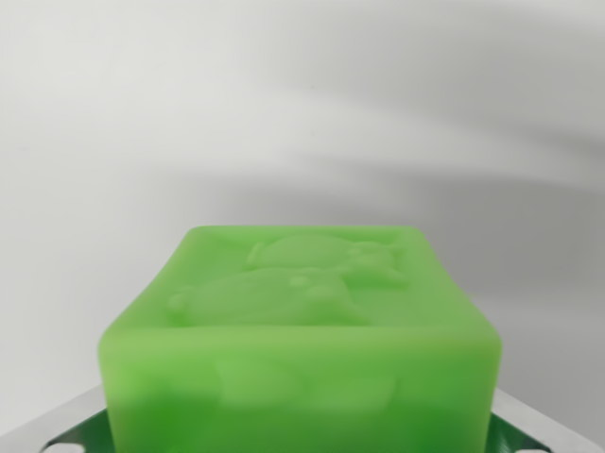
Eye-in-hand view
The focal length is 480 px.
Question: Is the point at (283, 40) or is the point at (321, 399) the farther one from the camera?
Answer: the point at (283, 40)

